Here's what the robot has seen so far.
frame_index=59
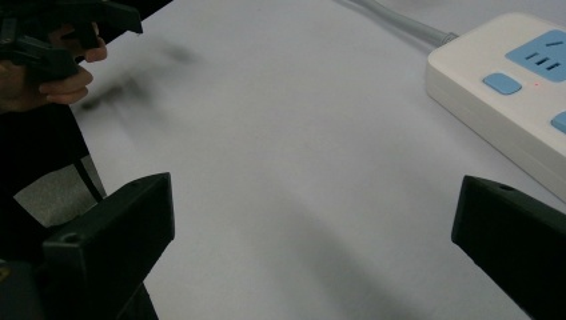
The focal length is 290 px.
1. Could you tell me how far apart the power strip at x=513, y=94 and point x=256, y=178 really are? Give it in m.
Around 0.166 meters, point to point.
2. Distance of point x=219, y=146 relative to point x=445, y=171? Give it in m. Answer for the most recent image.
0.175 meters
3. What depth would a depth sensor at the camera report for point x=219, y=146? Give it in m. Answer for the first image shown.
The depth is 0.256 meters.
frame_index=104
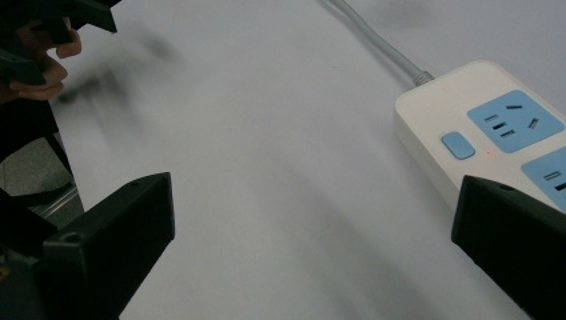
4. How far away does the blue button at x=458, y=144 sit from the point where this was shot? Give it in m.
Around 0.164 meters.
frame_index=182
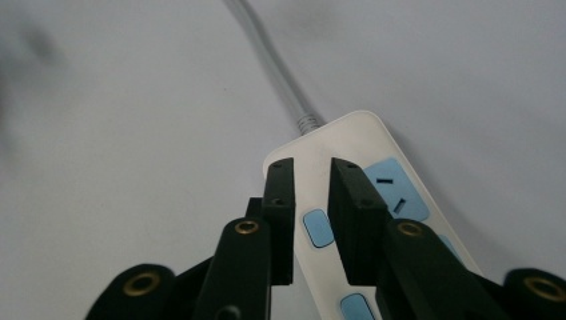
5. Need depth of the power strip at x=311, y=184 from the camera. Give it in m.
About 0.150 meters.
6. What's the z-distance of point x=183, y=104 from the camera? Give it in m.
Approximately 0.229 meters.
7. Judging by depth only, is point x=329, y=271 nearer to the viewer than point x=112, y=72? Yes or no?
yes
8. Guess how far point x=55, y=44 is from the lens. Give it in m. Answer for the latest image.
It's roughly 0.304 meters from the lens.
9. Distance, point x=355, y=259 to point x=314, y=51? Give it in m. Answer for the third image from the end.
~0.207 meters
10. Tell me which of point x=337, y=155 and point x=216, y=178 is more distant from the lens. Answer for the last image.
Point x=216, y=178 sits farther back.
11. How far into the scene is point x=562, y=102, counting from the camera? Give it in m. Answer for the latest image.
It's 0.157 meters away.
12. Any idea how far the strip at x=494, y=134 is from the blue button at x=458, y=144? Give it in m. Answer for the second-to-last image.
Approximately 0.019 meters.
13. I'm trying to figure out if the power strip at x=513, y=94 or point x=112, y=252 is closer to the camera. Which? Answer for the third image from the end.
Point x=112, y=252 is closer to the camera.
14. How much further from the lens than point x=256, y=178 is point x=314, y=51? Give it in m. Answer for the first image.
Around 0.067 meters, I think.
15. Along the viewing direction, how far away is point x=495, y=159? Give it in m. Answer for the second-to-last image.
I'd say 0.154 meters.
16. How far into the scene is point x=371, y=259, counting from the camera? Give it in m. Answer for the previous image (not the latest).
It's roughly 0.175 meters from the lens.
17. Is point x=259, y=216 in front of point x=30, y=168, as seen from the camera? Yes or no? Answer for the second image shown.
yes
